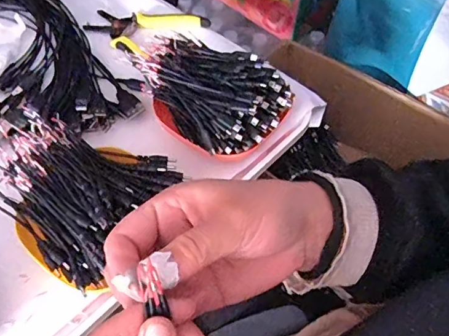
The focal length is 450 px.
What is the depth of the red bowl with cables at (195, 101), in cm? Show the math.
Edges: (117, 42), (292, 103)
True size ~ 20.7 cm
Size in pixels = sqrt((292 - 117)**2 + (103 - 42)**2) = 185 px
Depth = focal length * true size / size in pixels = 450 * 20.7 / 185 = 50.4 cm
